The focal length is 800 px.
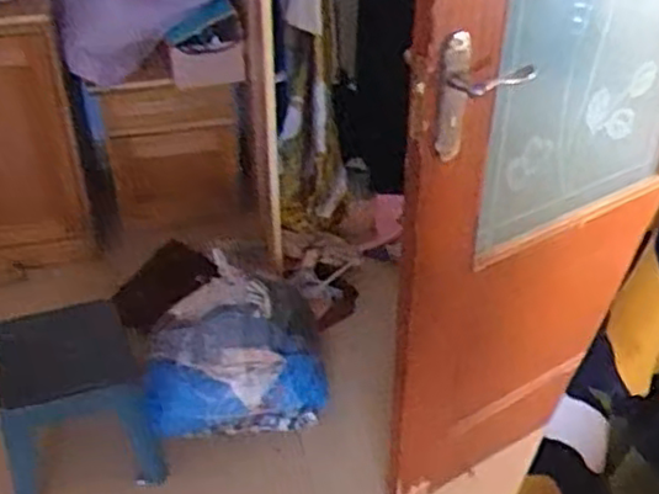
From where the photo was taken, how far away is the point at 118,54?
2037mm

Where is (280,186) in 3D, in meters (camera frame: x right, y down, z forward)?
(-0.145, -0.177, 2.366)

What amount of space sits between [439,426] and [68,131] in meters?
1.22

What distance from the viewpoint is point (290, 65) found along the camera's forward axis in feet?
7.82

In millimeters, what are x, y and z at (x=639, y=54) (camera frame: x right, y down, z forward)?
(554, -343, 1426)

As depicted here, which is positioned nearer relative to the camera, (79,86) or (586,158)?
(586,158)

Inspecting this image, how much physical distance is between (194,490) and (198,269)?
0.68m

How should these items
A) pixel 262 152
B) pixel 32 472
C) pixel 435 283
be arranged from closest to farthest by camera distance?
pixel 435 283
pixel 32 472
pixel 262 152

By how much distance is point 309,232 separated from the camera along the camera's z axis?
2434mm

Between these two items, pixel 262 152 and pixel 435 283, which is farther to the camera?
pixel 262 152

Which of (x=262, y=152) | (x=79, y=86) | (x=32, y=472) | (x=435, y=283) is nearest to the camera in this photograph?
(x=435, y=283)

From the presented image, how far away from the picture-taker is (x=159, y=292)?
2.17 m

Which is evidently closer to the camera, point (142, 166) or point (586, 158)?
point (586, 158)

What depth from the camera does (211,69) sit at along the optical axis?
2123 millimetres

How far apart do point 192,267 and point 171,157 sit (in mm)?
343

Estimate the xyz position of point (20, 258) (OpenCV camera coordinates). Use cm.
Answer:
(-83.3, 3.0, 217.8)

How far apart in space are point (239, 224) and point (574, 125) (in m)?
1.34

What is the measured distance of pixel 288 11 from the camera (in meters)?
2.25

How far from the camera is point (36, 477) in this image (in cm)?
167.3

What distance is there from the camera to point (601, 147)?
59.96 inches

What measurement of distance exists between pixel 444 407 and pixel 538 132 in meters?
0.68

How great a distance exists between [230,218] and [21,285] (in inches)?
26.72

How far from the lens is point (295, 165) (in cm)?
231.5
